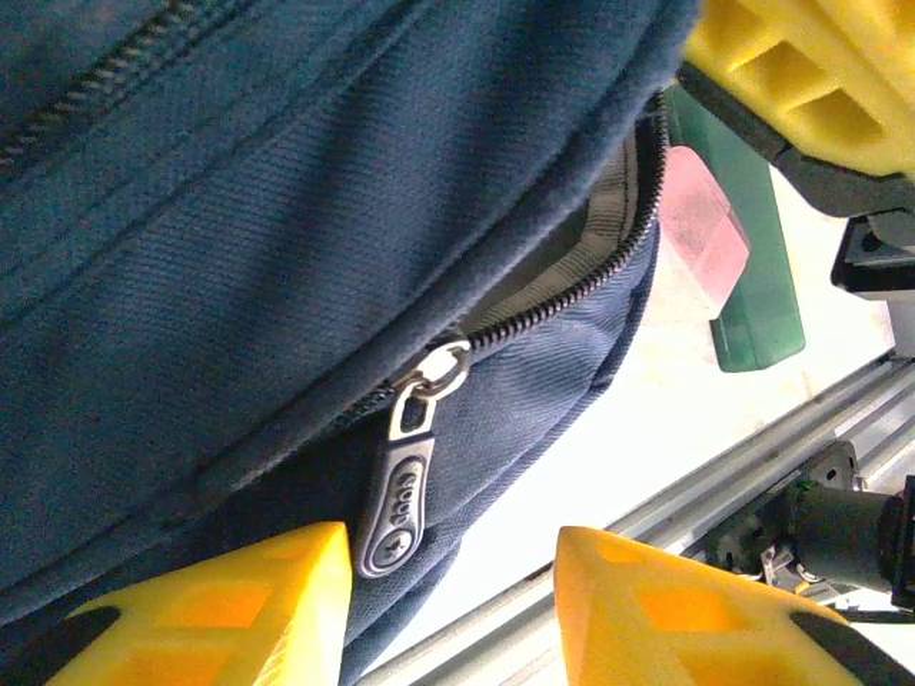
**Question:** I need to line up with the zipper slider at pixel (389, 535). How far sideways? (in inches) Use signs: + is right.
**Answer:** -0.4

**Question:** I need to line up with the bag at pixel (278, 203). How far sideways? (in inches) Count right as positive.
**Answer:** -0.9

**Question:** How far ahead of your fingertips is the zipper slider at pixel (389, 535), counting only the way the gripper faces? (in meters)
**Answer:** 0.005

